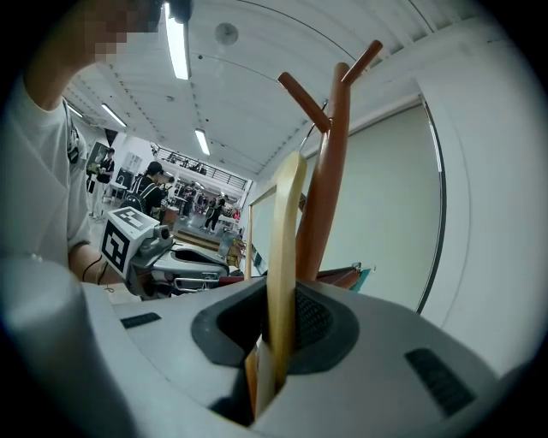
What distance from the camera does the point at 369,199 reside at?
0.815 meters

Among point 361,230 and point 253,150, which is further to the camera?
point 253,150

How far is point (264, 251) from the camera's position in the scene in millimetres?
2378

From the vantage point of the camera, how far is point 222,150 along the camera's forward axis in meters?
3.392

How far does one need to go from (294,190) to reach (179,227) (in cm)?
522.1

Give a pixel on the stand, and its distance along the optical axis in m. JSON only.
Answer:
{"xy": [331, 180], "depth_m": 0.128}

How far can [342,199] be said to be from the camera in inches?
41.60

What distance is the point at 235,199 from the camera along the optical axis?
18.520 ft

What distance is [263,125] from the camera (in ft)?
6.553

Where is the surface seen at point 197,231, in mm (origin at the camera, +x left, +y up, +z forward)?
(2866, -569, 4221)

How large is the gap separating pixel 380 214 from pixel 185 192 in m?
6.414

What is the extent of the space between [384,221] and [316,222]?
33.00 inches

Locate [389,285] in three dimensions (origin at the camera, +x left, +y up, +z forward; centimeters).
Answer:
(-61.1, -38.0, 52.1)

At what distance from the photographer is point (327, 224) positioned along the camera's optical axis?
124 mm

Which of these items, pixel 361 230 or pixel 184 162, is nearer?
pixel 361 230

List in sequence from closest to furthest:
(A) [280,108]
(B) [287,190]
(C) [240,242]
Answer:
(B) [287,190]
(A) [280,108]
(C) [240,242]

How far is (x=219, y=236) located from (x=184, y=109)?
392.8 cm

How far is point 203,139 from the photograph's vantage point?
7.502 ft
